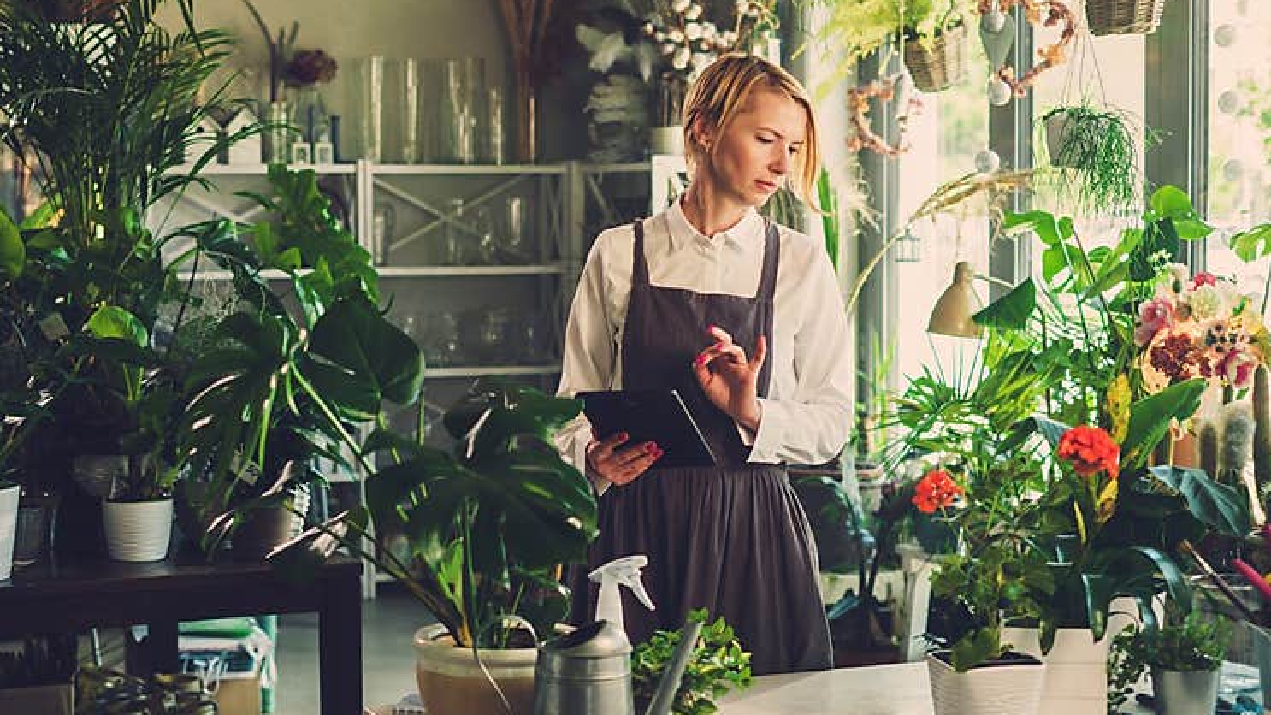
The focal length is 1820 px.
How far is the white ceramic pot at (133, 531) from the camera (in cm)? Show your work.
Opposite edges: (102, 530), (172, 530)
True size: about 13.6 cm
Apparent size = 172 - 102 = 70 px
Depth = focal length * true size / apparent size = 1820 * 13.6 / 70 = 353.6 cm
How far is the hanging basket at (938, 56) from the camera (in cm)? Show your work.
Opposite edges: (936, 33), (936, 93)
True size: about 16.3 cm
Apparent size = 93 - 33 = 60 px
Depth = focal length * true size / apparent size = 1820 * 16.3 / 60 = 494.4 cm
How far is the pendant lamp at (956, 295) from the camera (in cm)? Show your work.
Opposite edges: (961, 261), (961, 339)
True size: about 19.5 cm
Apparent size = 339 - 261 = 78 px
Depth = focal length * true size / apparent size = 1820 * 19.5 / 78 = 455.0 cm
